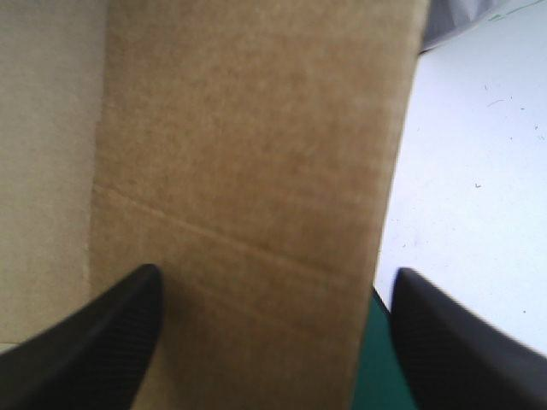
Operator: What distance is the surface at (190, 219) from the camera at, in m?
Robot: Maybe 0.125 meters.
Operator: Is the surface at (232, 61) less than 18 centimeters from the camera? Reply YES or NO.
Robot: YES.
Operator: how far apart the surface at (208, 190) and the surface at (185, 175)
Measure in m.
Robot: Best guess: 0.011 meters.
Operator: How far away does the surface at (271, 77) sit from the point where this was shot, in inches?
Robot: It's roughly 4.1 inches from the lens.
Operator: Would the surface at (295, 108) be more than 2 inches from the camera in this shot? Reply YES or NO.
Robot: YES.
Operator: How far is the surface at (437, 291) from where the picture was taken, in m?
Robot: About 0.104 meters from the camera.
